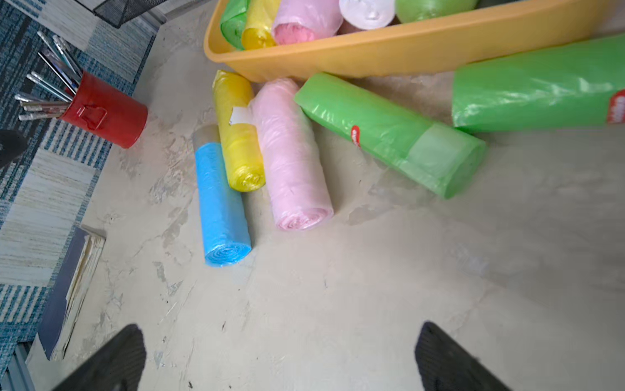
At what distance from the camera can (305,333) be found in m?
0.238

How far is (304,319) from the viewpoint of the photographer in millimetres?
242

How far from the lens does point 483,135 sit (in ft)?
0.714

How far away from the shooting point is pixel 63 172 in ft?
1.777

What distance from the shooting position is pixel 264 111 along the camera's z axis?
0.272 meters

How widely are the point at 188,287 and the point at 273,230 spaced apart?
0.132m

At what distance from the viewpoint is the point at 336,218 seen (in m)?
0.255

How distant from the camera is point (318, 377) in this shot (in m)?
0.224

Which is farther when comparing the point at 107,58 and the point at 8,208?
the point at 107,58

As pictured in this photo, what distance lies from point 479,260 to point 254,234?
0.642ft

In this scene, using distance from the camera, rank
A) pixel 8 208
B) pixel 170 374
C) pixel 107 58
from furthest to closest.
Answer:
pixel 107 58 → pixel 8 208 → pixel 170 374

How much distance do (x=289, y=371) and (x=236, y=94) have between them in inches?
10.52

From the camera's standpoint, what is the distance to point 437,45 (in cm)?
19.2

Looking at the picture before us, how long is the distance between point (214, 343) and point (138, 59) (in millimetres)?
671

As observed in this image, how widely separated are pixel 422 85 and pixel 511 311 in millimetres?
168

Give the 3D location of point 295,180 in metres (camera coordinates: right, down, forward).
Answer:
(-0.016, -0.012, 0.237)

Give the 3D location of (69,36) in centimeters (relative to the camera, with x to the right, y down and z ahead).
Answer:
(-51.2, -31.3, 51.8)

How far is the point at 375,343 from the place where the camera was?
0.697 ft

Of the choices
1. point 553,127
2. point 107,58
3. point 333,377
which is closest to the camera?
point 553,127

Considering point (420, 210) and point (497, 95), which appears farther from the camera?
point (420, 210)

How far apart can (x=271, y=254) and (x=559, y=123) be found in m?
0.228

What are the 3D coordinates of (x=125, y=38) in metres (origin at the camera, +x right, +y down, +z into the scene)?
(-0.448, -0.350, 0.608)

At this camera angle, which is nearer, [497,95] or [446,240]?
[497,95]
